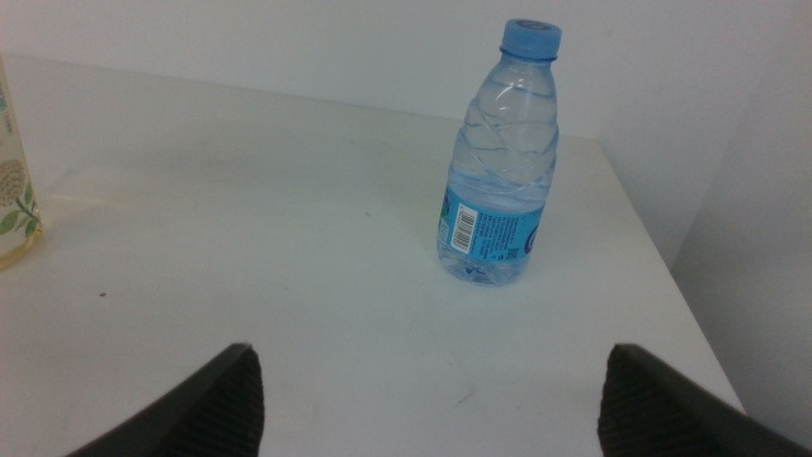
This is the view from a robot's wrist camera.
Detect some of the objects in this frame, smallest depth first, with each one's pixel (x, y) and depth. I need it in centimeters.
clear plastic water bottle: [503, 164], 34.3 cm
floral patterned container: [20, 226], 34.8 cm

